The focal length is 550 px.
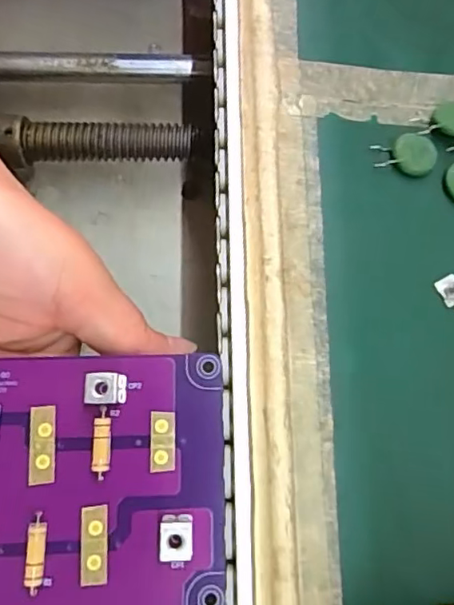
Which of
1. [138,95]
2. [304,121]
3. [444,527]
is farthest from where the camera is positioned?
[138,95]

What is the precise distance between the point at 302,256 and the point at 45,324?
91 mm

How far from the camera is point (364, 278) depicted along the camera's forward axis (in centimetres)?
19.5

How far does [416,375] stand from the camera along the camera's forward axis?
0.624ft

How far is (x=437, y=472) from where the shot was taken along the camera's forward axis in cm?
18.4

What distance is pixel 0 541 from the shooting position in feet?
0.60

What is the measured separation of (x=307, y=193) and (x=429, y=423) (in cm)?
9.1

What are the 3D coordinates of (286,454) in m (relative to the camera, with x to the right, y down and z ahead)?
(0.020, 0.048, 0.178)

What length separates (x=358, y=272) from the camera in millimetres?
195

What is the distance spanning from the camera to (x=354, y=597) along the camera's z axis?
0.17m

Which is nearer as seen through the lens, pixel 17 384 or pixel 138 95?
pixel 17 384

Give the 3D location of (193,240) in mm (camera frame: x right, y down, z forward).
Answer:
(-18, -36, 317)

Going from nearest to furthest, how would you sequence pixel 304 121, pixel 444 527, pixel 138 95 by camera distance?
pixel 444 527, pixel 304 121, pixel 138 95

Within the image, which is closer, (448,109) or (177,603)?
(177,603)

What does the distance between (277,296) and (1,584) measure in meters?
0.13

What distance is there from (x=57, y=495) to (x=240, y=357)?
0.08 metres

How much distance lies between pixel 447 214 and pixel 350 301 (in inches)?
2.02

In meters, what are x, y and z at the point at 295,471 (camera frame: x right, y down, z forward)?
(0.022, 0.053, 0.177)

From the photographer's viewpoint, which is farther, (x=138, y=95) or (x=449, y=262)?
(x=138, y=95)

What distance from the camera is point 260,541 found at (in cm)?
17.6

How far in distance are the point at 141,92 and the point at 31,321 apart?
0.665ft

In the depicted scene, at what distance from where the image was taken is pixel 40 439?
190 mm

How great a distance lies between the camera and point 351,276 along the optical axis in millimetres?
195
